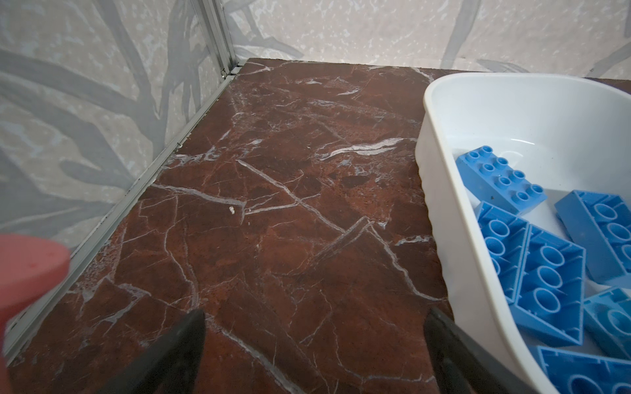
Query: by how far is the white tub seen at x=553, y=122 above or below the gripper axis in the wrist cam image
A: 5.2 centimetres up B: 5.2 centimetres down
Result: A
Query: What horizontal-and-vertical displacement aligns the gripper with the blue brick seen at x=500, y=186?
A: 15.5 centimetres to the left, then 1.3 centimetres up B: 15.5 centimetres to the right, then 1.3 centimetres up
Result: B
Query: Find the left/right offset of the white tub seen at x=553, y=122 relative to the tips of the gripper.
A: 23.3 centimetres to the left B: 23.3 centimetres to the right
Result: B
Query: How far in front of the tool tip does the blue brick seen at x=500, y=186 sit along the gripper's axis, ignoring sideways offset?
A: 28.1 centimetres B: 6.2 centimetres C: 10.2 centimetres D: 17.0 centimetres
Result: C
